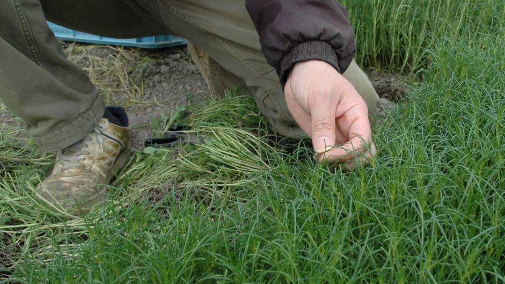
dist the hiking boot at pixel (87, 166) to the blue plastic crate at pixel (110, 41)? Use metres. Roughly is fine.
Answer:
0.80
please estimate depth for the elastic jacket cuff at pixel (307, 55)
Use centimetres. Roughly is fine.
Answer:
100
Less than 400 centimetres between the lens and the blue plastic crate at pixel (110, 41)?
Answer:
yep
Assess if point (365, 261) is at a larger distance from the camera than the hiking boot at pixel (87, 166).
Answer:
nope
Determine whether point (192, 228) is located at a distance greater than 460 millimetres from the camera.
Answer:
yep
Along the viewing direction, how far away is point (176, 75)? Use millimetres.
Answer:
1777
